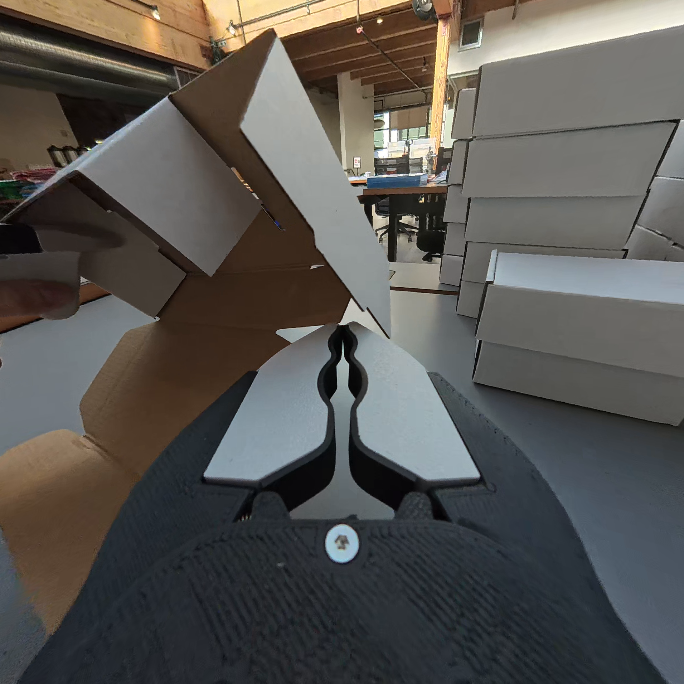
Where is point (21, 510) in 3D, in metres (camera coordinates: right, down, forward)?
(-0.173, 0.091, 0.157)

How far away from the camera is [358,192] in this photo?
5.754 ft

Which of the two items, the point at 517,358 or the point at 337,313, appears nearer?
the point at 337,313

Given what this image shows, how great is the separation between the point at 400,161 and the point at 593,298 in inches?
154.71

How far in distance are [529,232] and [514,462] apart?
34.0cm

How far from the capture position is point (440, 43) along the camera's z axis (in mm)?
4591

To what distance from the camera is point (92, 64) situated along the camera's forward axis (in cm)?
469.3

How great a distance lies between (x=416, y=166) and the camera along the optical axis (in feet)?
15.55

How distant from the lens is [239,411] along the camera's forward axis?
0.08 meters

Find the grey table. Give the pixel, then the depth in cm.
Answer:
[607, 493], 19.0 cm

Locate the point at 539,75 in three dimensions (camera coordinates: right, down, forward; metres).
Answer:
(0.164, -0.222, 0.239)

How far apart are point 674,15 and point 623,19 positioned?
2.069 ft

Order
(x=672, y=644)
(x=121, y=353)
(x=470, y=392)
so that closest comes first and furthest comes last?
(x=672, y=644) < (x=121, y=353) < (x=470, y=392)

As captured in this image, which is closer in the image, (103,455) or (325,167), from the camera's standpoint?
(325,167)

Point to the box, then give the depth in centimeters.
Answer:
(177, 184), 10.0 centimeters

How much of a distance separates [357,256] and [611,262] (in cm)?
27.9

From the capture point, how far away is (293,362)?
0.327 feet

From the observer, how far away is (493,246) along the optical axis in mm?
348

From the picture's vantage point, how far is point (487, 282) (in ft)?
0.76
